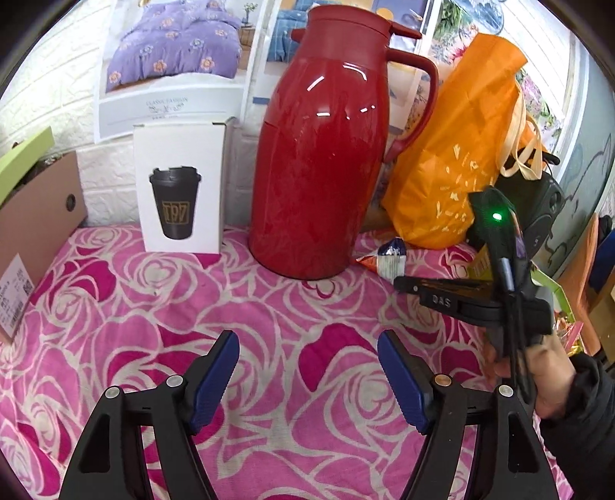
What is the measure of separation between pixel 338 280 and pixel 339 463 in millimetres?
188

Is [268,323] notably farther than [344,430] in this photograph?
Yes

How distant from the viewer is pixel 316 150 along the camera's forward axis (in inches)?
7.31

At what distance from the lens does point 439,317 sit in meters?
0.257

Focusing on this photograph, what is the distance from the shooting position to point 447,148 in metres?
0.217

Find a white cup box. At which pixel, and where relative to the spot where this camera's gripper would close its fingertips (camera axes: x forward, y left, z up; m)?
(181, 188), offset (0.068, 0.125, 0.115)

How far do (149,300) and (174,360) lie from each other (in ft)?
0.219

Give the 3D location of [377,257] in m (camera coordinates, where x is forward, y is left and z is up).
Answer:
(0.283, -0.084, 0.015)

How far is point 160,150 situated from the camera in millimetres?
167

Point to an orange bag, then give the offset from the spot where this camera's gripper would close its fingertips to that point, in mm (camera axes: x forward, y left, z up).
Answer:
[457, 154], offset (99, -189, 182)

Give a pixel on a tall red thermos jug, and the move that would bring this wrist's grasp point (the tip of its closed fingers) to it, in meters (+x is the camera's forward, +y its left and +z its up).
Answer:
(327,154), offset (0.058, -0.016, 0.136)

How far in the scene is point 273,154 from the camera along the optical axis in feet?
0.643

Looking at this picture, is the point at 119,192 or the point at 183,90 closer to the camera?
the point at 183,90

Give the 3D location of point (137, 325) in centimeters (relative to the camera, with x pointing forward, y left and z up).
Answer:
(16.3, 14.9, -4.8)

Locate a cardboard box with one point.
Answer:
[35,227]

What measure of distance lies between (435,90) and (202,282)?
0.287 meters

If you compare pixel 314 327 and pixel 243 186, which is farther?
pixel 243 186

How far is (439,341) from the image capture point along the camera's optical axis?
0.760ft

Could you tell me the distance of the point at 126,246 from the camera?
22.5cm

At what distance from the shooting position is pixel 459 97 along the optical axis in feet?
0.502

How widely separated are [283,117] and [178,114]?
0.158m
